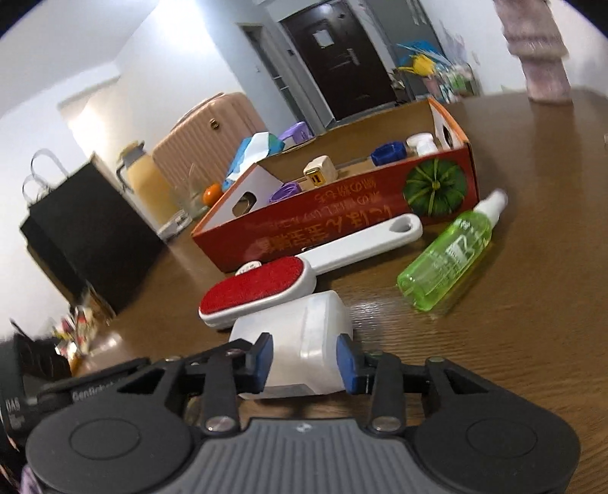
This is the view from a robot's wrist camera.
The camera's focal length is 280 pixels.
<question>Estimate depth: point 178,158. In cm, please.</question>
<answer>About 66.2 centimeters</answer>
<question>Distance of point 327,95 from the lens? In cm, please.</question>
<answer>About 413.5 centimeters</answer>
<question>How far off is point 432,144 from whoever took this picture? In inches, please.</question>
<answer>About 12.2 inches</answer>
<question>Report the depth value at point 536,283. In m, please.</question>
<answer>About 0.149 meters</answer>
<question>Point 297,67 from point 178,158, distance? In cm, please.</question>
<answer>About 427.3 centimeters</answer>
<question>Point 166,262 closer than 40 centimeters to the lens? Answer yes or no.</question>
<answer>No</answer>
